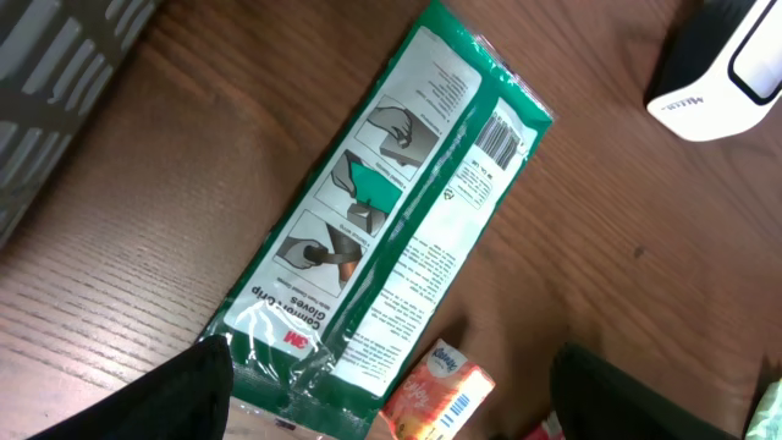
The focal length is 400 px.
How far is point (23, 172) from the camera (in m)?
0.17
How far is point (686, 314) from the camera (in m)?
0.43
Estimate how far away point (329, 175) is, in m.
0.26
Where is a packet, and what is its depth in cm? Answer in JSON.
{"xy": [326, 309], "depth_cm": 26.6}
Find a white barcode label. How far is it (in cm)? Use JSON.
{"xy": [497, 141], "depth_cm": 30.7}
